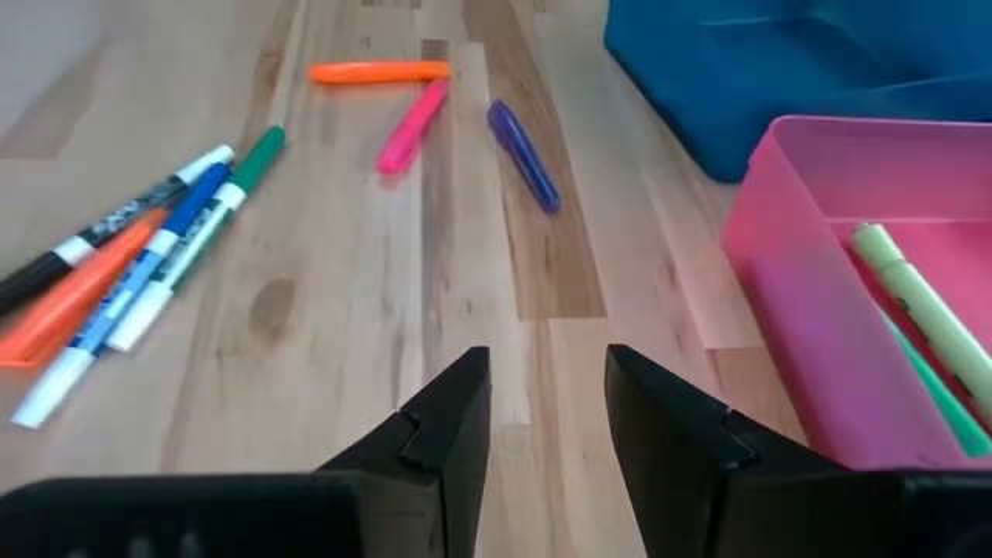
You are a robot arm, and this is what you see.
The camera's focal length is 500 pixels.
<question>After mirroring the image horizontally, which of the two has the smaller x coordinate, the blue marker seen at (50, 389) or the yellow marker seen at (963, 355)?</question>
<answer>the yellow marker</answer>
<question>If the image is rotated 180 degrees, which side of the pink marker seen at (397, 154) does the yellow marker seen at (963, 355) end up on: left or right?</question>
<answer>left</answer>
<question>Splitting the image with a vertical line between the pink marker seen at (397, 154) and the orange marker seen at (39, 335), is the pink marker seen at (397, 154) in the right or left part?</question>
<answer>right</answer>
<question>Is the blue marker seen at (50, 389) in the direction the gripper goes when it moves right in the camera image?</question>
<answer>no</answer>
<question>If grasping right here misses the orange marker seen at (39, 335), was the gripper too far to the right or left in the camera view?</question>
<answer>right</answer>
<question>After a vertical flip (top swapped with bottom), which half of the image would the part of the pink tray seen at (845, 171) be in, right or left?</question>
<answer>right</answer>
